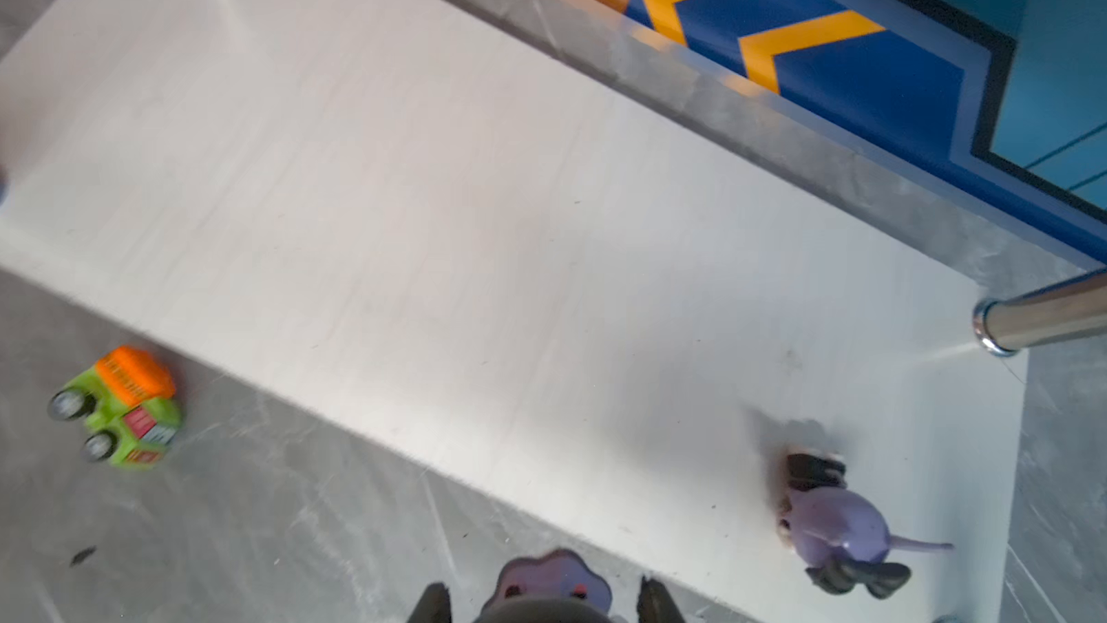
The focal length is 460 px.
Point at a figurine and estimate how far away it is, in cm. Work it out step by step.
Pixel: (547, 573)
Opposite edges: (498, 580), (605, 581)
Size in the image = sqrt((605 - 498)**2 + (581 - 580)**2) = 107 px
True size ~ 2.3 cm
Distance = focal length * true size / size in the image = 460 * 2.3 / 107 = 9.9 cm
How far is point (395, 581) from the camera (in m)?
0.24
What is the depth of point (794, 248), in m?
0.24
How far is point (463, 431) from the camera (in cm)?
19.5
